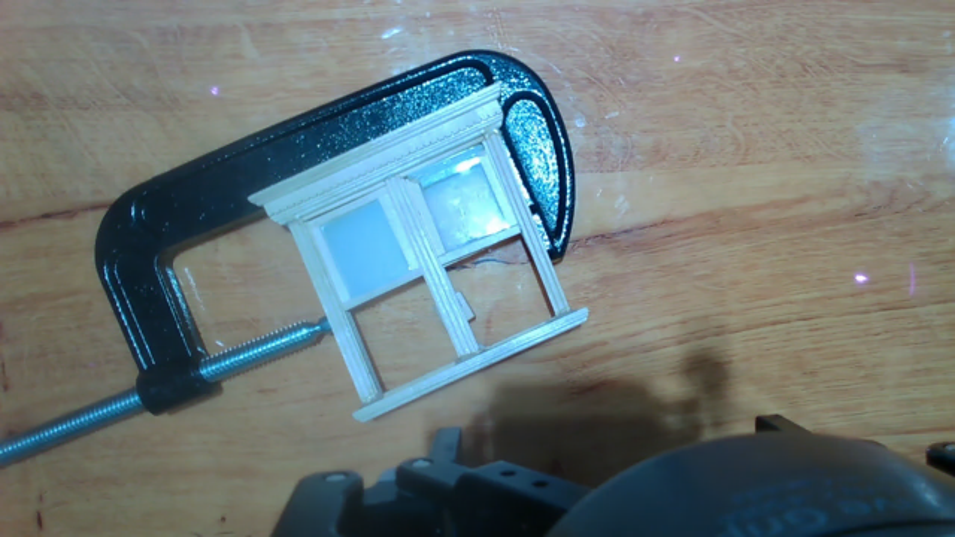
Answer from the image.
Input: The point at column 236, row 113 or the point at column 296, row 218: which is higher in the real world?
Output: The point at column 296, row 218
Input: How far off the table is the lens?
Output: Around 42.7 cm
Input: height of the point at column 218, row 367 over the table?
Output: Around 1.8 cm
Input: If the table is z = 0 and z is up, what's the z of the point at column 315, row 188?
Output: Around 2.9 cm
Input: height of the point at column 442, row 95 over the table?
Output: Around 1.5 cm
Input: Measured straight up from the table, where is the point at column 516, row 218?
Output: Around 2.6 cm
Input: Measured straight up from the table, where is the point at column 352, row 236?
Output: Around 1.9 cm
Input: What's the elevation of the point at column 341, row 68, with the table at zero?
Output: Around 0.0 cm
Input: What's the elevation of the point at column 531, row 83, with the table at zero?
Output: Around 1.6 cm
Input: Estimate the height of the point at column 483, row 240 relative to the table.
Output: Around 2.4 cm
